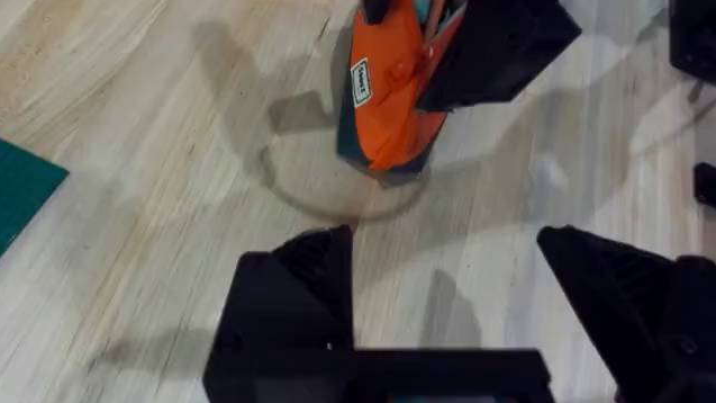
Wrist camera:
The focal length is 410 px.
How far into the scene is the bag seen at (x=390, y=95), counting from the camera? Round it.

30 centimetres

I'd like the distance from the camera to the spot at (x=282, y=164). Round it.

34 centimetres

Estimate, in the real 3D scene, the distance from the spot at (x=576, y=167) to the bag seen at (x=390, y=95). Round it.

22 centimetres

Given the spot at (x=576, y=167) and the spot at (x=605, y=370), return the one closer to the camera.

The spot at (x=605, y=370)

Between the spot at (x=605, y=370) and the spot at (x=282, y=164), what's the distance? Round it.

31 centimetres

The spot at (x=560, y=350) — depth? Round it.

33 centimetres

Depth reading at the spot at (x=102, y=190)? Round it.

30 centimetres

